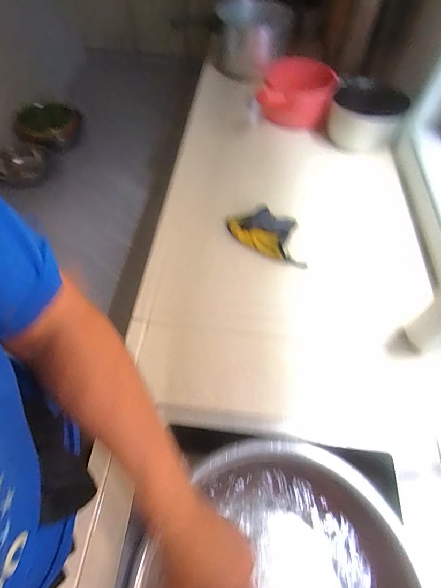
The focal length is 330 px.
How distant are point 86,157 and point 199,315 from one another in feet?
5.965

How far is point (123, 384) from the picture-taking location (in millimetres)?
328

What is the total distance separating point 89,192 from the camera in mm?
2032

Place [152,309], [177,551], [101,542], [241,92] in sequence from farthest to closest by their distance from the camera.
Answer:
[241,92] > [152,309] > [101,542] > [177,551]

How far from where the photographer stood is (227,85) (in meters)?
1.118

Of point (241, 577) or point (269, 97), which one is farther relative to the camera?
point (269, 97)

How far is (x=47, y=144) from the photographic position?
1.989 meters

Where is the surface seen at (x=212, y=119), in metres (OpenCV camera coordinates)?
(-0.028, -0.628, 1.186)

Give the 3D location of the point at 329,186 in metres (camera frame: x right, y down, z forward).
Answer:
(0.335, -0.330, 1.011)

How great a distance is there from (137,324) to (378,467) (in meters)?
0.452

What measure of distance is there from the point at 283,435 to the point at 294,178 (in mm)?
837

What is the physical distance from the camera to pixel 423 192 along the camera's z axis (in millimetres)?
944

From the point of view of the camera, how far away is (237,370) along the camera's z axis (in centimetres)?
58.2

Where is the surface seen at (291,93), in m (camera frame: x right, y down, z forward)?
(0.196, -0.550, 0.905)

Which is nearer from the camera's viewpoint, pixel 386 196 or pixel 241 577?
pixel 241 577

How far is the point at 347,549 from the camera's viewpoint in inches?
19.40

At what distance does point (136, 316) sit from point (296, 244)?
0.643m

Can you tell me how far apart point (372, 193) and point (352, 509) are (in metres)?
0.771

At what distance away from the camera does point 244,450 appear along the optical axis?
1.615ft

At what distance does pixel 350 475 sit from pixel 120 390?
0.365 m

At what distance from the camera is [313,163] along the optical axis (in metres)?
1.015

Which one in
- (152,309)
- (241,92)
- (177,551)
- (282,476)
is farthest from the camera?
(241,92)
